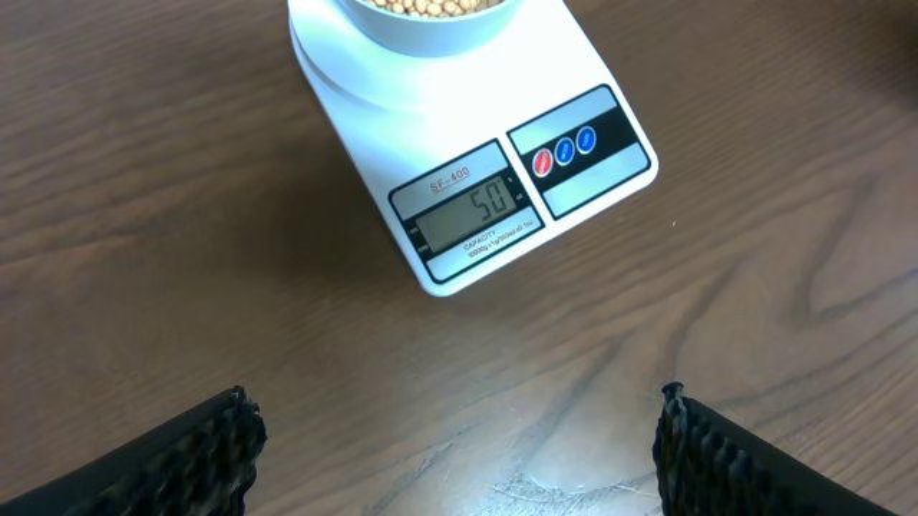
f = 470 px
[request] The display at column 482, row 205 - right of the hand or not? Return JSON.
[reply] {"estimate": true}
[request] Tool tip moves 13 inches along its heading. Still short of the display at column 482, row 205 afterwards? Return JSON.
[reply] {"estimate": false}
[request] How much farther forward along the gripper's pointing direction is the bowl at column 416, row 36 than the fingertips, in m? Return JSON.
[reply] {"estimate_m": 0.159}
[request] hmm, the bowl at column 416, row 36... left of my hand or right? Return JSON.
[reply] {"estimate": "left"}
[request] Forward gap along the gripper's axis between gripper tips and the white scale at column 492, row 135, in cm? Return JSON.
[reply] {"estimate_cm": 18.5}
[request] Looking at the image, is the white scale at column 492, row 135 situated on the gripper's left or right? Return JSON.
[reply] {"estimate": "right"}
